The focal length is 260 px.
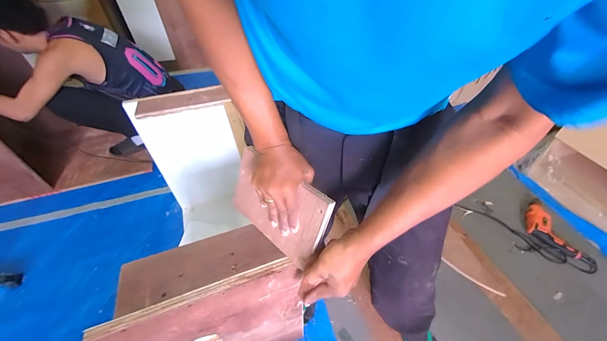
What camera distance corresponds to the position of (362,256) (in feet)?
1.252

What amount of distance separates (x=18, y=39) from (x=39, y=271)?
97.5 centimetres

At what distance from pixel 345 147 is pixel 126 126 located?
5.537 ft

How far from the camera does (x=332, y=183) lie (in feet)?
1.616

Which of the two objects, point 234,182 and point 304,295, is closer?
point 304,295

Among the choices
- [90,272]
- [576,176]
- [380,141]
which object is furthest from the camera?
[576,176]

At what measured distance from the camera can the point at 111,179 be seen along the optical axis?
1454 mm

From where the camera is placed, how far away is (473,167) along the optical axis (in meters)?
0.291

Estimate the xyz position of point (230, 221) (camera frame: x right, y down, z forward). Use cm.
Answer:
(-35.6, 24.6, 124.7)

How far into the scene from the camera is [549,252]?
1.124 metres

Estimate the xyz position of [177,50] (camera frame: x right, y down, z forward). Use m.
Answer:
(-1.065, -1.018, 2.165)

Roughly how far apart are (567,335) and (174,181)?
5.140 ft

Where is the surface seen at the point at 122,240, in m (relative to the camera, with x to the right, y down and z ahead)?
(-0.821, 0.320, 1.164)

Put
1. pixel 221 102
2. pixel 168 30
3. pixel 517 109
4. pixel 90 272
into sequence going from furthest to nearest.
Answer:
pixel 168 30
pixel 90 272
pixel 221 102
pixel 517 109

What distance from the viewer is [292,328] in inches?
30.67

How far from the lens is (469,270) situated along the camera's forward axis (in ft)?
3.565

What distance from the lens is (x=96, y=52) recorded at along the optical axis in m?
1.173

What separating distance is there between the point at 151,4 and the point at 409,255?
2405mm

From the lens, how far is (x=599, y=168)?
1.278m

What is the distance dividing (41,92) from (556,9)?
158.5 cm

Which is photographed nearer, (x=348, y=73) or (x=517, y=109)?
(x=348, y=73)

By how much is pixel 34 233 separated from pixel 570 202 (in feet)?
8.639

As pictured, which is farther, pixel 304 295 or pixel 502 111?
pixel 304 295
